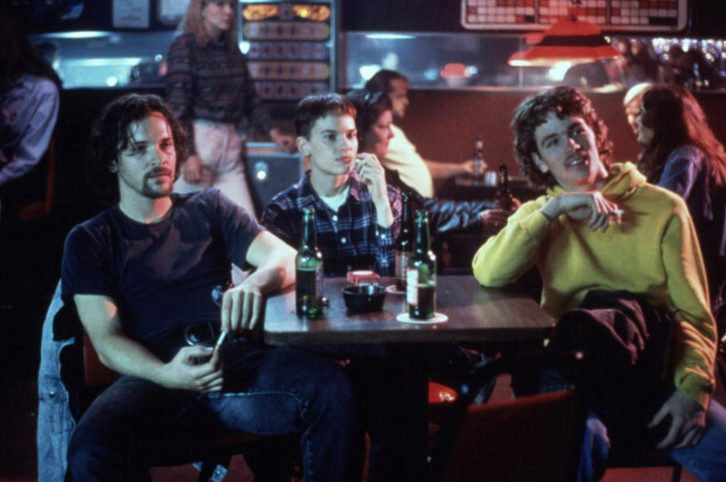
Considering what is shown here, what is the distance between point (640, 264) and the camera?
2.04m

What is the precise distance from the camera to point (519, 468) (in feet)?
4.16

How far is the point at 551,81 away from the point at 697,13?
129cm

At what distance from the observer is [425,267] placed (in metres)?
1.88

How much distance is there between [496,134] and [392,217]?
3939mm

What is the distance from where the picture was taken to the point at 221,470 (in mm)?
2203

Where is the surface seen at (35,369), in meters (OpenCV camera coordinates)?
(-1.82, 0.71, 4.18)

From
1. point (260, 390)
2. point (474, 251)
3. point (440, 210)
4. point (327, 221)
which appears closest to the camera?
point (260, 390)

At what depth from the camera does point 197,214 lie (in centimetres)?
232

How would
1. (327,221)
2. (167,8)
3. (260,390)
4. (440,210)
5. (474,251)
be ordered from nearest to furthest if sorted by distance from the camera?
(260,390) → (327,221) → (440,210) → (474,251) → (167,8)

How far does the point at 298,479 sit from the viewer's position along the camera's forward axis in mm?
2588

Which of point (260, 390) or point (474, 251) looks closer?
point (260, 390)

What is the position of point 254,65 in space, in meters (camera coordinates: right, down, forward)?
(-0.82, -1.32, 5.66)

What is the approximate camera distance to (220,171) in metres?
5.26

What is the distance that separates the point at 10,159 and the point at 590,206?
3.77m

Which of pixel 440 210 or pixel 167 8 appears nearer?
pixel 440 210

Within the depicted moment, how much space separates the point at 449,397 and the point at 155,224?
1034mm

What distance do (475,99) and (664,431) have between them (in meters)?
4.83

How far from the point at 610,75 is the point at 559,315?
15.2 ft

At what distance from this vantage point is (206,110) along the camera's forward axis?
518 centimetres

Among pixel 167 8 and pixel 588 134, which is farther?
pixel 167 8

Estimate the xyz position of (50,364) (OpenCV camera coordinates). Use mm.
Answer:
(-864, 341, 2074)

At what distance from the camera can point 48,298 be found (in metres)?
4.82
